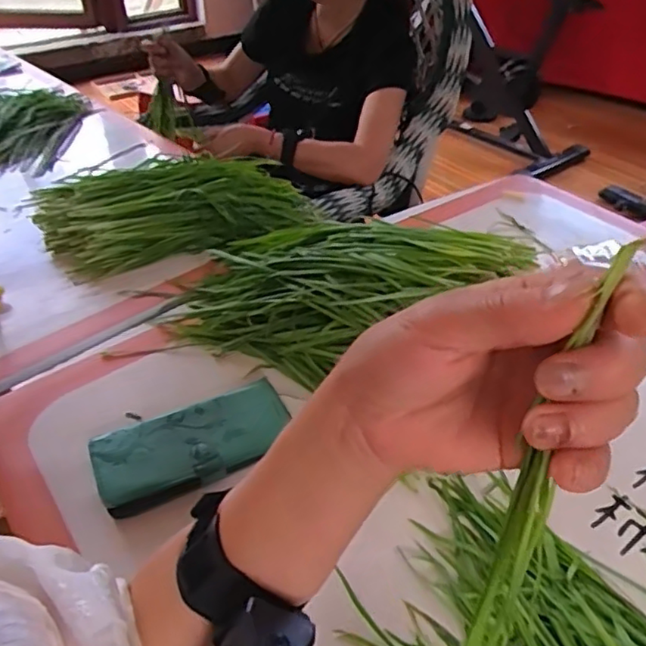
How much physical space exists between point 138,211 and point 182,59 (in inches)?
19.24

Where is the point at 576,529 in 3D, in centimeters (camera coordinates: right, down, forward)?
(19.1, 15.6, 45.3)

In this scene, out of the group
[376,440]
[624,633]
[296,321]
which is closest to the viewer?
[376,440]

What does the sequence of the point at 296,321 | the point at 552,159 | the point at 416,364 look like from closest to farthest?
the point at 416,364
the point at 296,321
the point at 552,159

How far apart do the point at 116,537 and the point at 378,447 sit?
29.9cm

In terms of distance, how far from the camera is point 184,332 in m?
0.61

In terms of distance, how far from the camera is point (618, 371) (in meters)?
0.19

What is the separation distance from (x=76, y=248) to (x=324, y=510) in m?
0.55

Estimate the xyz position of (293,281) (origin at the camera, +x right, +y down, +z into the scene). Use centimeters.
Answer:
(-2.8, -4.0, 57.1)

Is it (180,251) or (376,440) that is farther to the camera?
(180,251)

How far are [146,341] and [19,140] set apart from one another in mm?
551

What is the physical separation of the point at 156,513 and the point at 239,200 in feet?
1.41

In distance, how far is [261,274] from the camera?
0.60 metres

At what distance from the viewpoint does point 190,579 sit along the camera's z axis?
0.30 metres

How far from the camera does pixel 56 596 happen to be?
0.937 ft

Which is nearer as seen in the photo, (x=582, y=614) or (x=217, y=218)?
(x=582, y=614)

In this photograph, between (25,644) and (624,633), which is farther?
(624,633)

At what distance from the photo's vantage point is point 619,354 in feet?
0.62

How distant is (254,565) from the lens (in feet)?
0.92

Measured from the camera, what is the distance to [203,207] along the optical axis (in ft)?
2.40

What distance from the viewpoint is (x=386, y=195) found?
3.675 ft

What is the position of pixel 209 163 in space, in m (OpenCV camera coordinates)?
(-0.150, -0.213, 0.790)

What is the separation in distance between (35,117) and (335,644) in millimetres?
965
